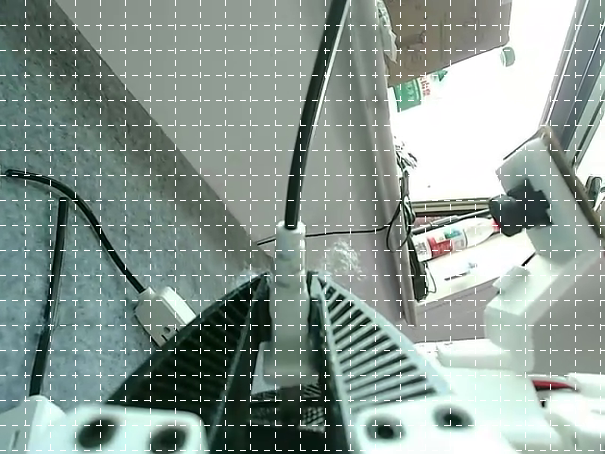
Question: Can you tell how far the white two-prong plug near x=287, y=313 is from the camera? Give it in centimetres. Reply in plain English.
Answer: I'd say 11 cm.

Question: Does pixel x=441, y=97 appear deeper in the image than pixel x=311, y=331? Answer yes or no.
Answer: Yes

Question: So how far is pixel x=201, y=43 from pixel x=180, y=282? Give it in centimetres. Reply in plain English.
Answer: About 24 cm apart.

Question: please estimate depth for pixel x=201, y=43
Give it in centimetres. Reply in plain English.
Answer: 44 cm, roughly.

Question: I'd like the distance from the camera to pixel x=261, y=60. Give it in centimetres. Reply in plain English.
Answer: 46 cm, roughly.

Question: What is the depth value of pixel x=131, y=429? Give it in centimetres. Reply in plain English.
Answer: The camera is 7 cm from pixel x=131, y=429.

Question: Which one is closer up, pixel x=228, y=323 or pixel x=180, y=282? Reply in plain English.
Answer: Pixel x=228, y=323 is nearer the lens.

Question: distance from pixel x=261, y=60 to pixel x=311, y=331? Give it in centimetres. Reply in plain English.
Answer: About 41 cm.

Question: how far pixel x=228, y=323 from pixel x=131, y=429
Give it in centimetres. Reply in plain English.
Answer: That's roughly 4 cm.

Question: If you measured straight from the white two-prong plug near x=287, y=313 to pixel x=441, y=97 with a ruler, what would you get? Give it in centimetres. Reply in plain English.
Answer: Approximately 148 cm.

